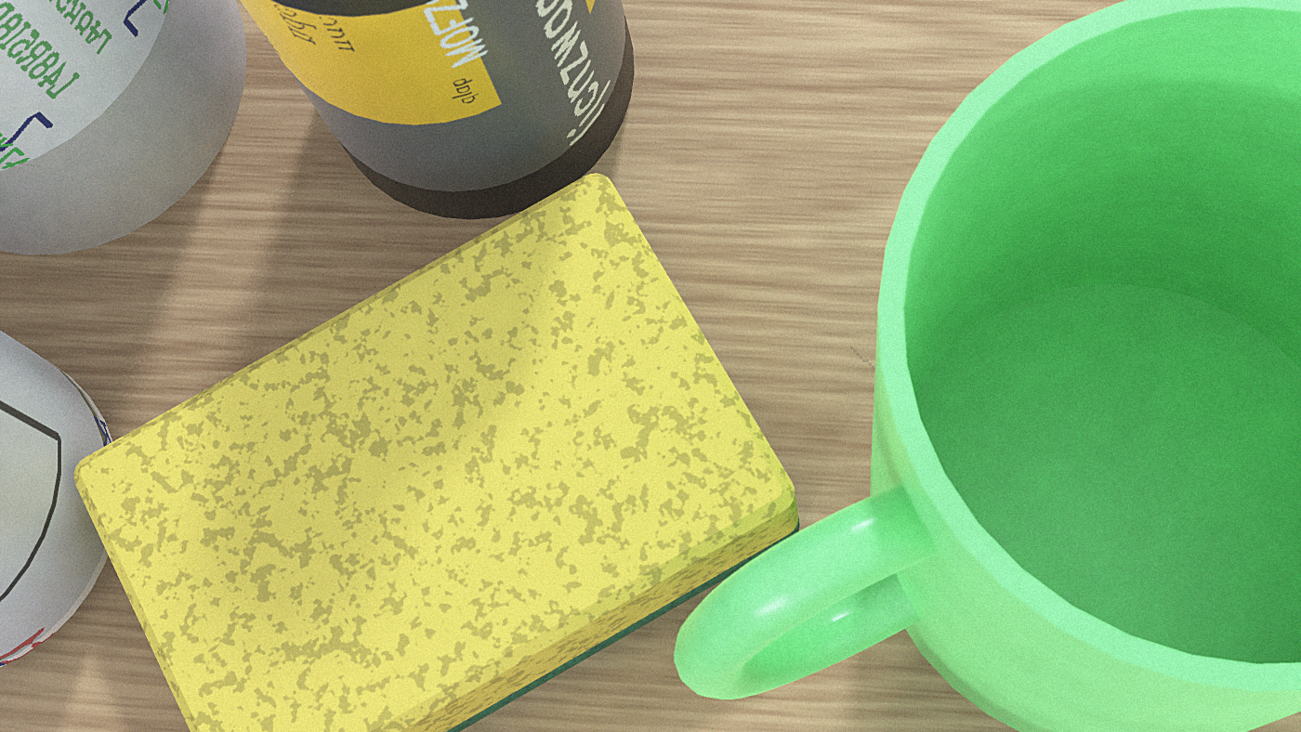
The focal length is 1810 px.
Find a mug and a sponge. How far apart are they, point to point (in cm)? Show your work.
Mug: at (1076, 398), depth ~ 32.0 cm
Sponge: at (441, 488), depth ~ 29.9 cm
Difference across the image ~ 11.1 cm
Depth difference = 32.0 - 29.9 = 2.1 cm
Straight-line distance = sqrt(difference across the image**2 + depth difference**2) = sqrt(11.1**2 + 2.1**2) = 11.3 cm
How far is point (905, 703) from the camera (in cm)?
31.2
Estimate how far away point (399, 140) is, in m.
0.31
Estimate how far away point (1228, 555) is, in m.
0.31
